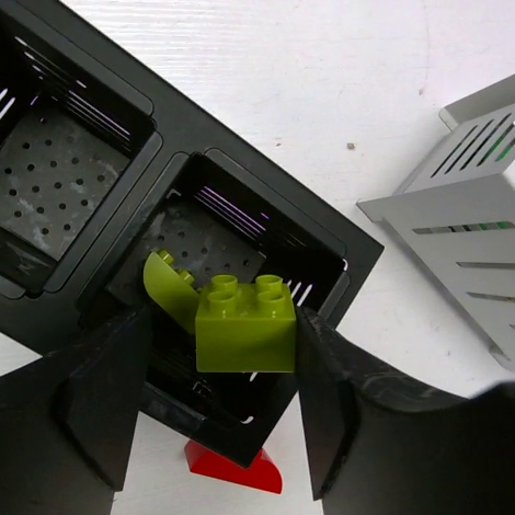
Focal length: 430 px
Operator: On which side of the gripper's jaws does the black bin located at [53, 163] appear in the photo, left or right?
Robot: left
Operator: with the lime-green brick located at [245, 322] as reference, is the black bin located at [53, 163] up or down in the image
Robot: up
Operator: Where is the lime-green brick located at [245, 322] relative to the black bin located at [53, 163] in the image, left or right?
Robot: right
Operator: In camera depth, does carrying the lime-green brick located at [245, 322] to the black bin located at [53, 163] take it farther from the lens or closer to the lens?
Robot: farther
